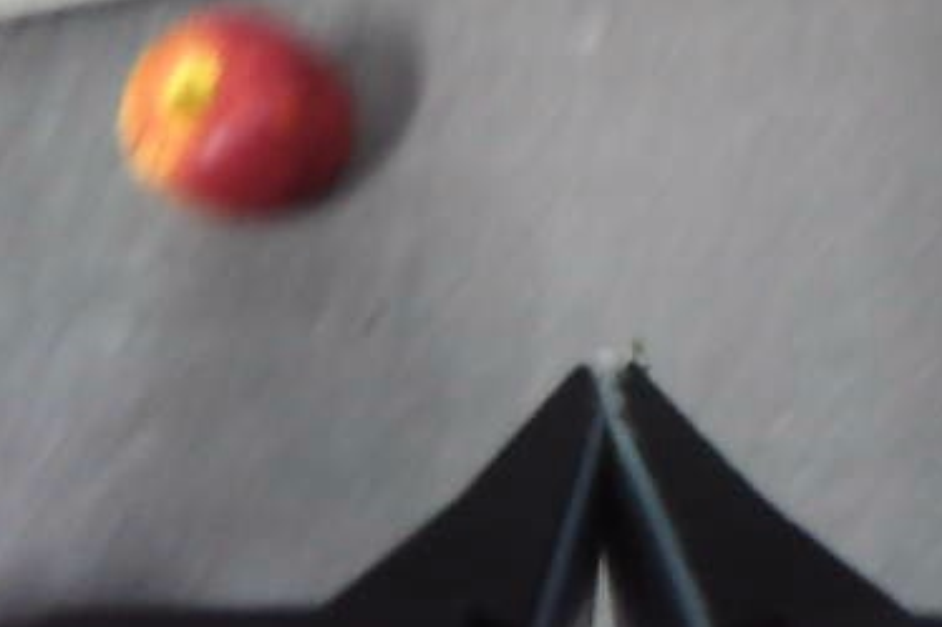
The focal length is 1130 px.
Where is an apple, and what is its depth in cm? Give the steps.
Position in the image: (235, 114)
Endpoints: (126, 80), (353, 148)
Span in the image = √((353 − 126)² + (148 − 80)²) = 237 px
True span ≈ 8.0 cm
Distance from the camera = focal length × true span ÷ span in the image = 1130 × 8.0 ÷ 237 = 38.1 cm
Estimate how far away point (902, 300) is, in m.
0.329
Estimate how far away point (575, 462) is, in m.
0.102
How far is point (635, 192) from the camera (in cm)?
37.8
